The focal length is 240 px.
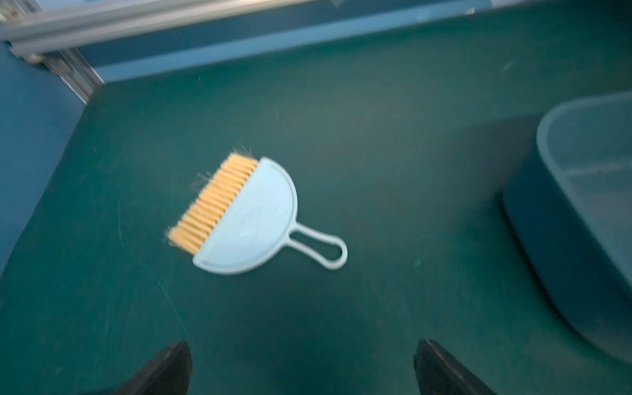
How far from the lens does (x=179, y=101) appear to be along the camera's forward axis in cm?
32.5

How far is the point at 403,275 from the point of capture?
0.188m

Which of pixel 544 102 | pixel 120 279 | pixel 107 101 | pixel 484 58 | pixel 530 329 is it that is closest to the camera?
pixel 530 329

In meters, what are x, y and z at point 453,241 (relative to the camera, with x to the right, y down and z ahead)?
(0.111, 0.033, 0.199)

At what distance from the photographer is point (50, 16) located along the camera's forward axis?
0.948ft

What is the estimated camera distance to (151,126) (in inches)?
11.98

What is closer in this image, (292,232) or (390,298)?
(390,298)

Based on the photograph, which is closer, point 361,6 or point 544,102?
point 544,102

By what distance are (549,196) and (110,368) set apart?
1.051ft

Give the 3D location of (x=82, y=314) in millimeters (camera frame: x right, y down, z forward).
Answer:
(-199, 93, 188)

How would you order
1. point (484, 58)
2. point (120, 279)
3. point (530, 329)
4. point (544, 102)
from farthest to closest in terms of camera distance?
point (484, 58), point (544, 102), point (120, 279), point (530, 329)

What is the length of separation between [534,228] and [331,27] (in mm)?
352

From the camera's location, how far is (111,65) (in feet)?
1.205

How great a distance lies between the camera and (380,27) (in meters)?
0.383

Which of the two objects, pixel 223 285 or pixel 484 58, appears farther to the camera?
pixel 484 58

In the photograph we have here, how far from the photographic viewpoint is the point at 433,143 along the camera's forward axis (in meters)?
0.251

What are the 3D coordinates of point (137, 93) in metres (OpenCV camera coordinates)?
(-0.266, -0.144, 0.345)

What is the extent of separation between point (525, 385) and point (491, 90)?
10.45 inches

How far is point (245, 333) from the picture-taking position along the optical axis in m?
0.174

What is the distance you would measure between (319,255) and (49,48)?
0.425m

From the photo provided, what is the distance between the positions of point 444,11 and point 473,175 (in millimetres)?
288

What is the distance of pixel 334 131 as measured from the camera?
271 millimetres

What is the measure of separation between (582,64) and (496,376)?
338 mm
